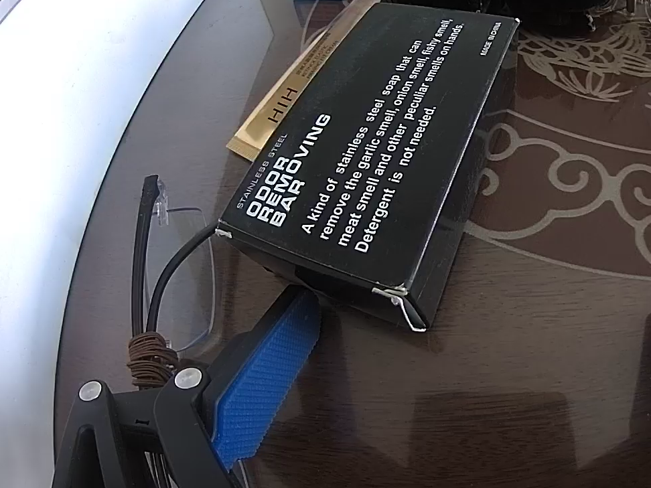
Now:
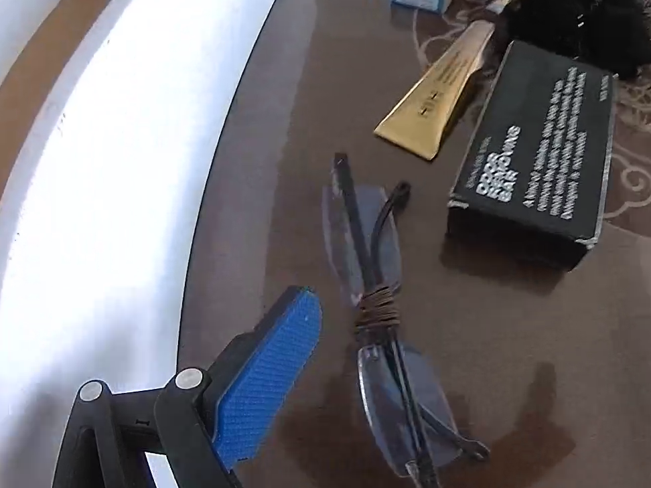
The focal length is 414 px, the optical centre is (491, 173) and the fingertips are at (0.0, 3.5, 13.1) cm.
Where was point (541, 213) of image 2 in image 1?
[324, 244]
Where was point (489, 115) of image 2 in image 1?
[301, 104]
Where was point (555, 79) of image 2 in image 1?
[414, 39]
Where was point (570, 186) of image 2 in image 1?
[383, 196]
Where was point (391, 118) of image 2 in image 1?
[245, 128]
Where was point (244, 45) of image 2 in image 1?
[141, 71]
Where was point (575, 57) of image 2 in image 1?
[476, 10]
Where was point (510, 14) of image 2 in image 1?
out of view
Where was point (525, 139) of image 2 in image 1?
[332, 131]
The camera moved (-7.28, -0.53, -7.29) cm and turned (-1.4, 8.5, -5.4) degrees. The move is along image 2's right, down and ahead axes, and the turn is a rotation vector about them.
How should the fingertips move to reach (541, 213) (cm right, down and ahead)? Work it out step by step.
Same point in image 1: (324, 244)
Lens distortion: small
With the camera's turn undone = (324, 244) rotated by (1.4, -8.5, 5.4) degrees = (242, 218)
Disparity in x = 242 - 541 = -299 px
Pixels from centre = 242 - 491 = -249 px
Depth = (focal length · move right - pixels from centre · move ahead) / disparity = (414 · (-7.28) - (-249) · (-7.29)) / (-299) = (-3013.92 - 1815.21) / (-299) = -4829.13 / (-299) = 16.2 cm
Right of the camera = (x - centre x) · depth / focal length = (541 - 491) · 16.2 / 414 = 2.0 cm
Down from the camera = (y - centre y) · depth / focal length = (213 - 173) · 16.2 / 414 = 1.6 cm
From the fingertips = (right, down, depth) - fingertips = (2.0, 1.6, 16.2) - (0.0, 3.5, 13.1) = (2.0, -1.9, 3.1) cm
If I closed now, would that point be between the fingertips? no
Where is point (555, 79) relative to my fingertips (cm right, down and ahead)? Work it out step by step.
Same point in image 1: (414, 39)
Lens distortion: small
With the camera's turn undone = (414, 39) rotated by (1.4, -8.5, 5.4) degrees = (362, 12)
Disparity in x = 362 - 555 = -193 px
Pixels from centre = 362 - 491 = -129 px
Depth = (focal length · move right - pixels from centre · move ahead) / disparity = (414 · (-7.28) - (-129) · (-7.29)) / (-193) = (-3013.92 - 940.41) / (-193) = -3954.33 / (-193) = 20.5 cm
Right of the camera ≈ 3.3 cm
Down from the camera ≈ -4.8 cm
From the fingertips = (right, down, depth) - fingertips = (3.3, -4.8, 20.5) - (0.0, 3.5, 13.1) = (3.3, -8.3, 7.4) cm
If I closed now, would that point be between the fingertips? no
